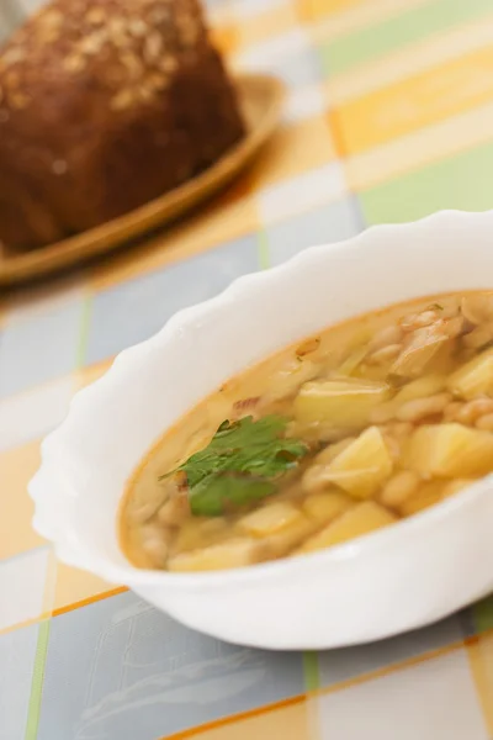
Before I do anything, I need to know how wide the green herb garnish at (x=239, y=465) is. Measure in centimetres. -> The green herb garnish at (x=239, y=465): about 2.5 centimetres.
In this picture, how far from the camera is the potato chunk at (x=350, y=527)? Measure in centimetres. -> Roughly 43.9 centimetres from the viewpoint.
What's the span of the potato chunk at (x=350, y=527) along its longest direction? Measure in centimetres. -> Estimated 2.7 centimetres.
